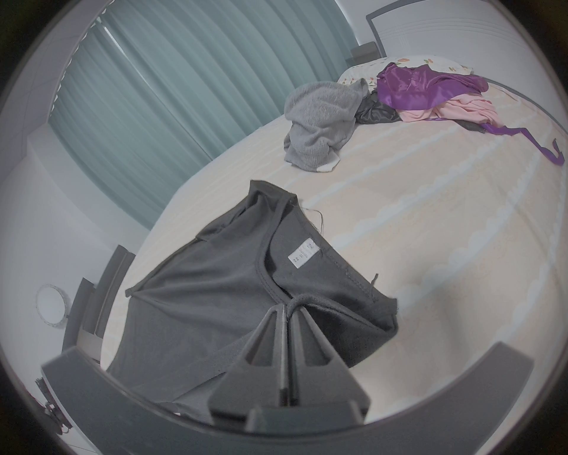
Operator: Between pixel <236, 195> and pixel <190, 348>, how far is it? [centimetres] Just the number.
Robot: 30.9
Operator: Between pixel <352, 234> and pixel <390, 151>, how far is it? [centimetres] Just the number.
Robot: 16.0
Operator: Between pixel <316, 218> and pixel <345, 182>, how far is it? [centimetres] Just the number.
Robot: 6.8
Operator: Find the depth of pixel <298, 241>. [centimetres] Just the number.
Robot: 17.2
